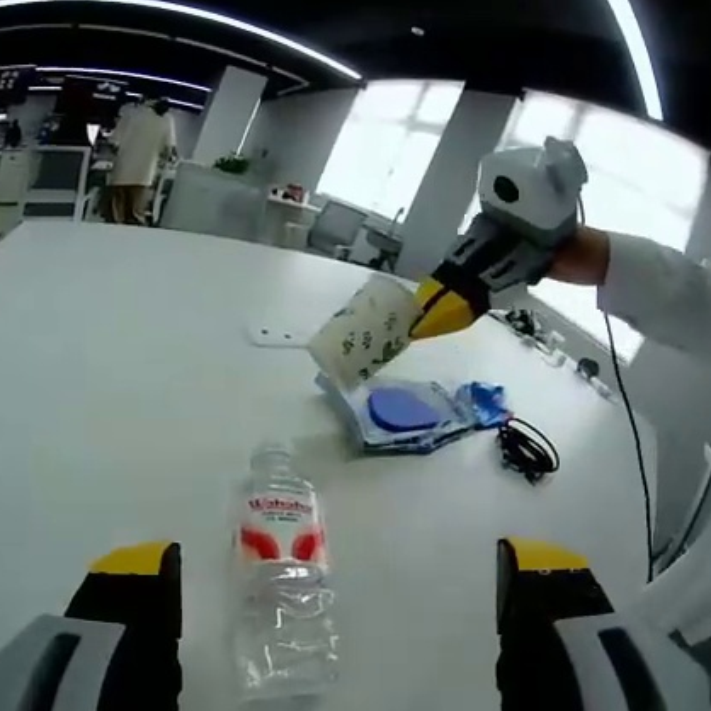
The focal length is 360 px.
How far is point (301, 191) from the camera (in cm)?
338.2
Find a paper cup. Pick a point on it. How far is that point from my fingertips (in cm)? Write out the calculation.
Where the fingertips would meet: at (332, 526), depth ≈ 12.4 cm
Paper cup: at (364, 335), depth ≈ 26.0 cm
Ahead = object depth - fingertip depth = 26.0 - 12.4 = 13.6 cm
Right of the fingertips ≈ 2.1 cm
Down from the fingertips ≈ -8.8 cm
Straight-line distance = √(ahead² + right² + down²) = √(13.6² + 2.1² + (-8.8)²) = 16.3 cm
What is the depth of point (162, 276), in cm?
53.4
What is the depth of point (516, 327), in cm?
158.7
